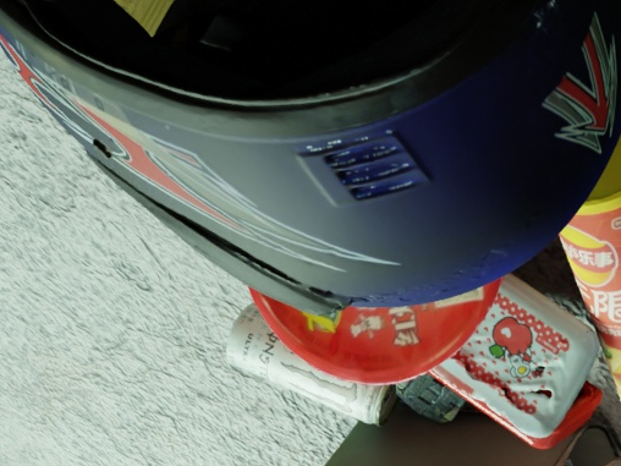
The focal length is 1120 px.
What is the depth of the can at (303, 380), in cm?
93.9
